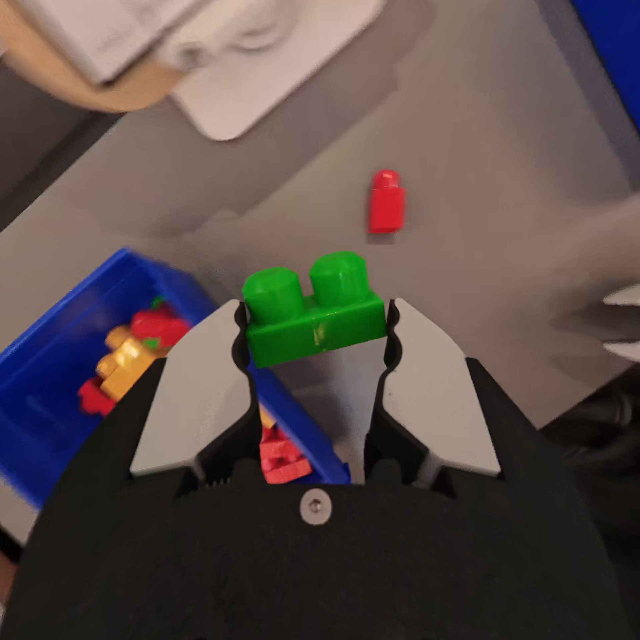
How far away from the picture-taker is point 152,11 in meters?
0.146

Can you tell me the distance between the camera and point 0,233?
300mm

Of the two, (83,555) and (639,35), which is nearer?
(83,555)

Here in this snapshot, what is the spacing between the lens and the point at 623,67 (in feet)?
0.862

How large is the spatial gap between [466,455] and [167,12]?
0.250 meters

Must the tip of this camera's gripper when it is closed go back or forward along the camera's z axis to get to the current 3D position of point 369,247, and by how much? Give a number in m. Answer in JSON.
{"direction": "forward", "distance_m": 0.159}

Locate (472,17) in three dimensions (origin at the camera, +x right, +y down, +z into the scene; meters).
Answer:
(0.154, -0.305, 0.271)

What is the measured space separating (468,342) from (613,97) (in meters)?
0.293

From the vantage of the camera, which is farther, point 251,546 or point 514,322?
point 514,322

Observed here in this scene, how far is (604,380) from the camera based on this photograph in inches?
12.65

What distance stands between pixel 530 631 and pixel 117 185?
1.331ft

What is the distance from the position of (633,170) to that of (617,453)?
1.169 ft

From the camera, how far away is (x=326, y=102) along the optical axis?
28.2cm

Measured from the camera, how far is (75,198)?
0.968 ft

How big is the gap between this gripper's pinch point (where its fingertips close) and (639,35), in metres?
0.390

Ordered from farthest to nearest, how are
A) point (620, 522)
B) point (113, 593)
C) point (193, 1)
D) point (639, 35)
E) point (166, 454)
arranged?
point (620, 522) → point (639, 35) → point (193, 1) → point (166, 454) → point (113, 593)

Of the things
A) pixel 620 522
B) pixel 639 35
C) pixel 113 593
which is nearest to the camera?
pixel 113 593

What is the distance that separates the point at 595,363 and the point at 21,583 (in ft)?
1.526

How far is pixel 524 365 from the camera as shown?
1.049 ft

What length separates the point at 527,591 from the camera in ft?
0.130

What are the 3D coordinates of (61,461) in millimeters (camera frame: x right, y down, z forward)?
(-250, 137, 260)

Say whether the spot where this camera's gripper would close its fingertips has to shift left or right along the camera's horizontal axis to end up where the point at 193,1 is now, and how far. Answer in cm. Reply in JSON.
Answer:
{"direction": "left", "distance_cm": 7.0}

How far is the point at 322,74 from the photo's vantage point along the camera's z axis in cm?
27.8

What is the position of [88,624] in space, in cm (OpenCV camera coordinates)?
(-3.2, 4.2, 3.7)

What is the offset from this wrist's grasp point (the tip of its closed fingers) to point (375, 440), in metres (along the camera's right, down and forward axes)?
(0.017, 0.044, -0.066)

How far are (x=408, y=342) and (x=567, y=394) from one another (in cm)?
36.1

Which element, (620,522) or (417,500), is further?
(620,522)
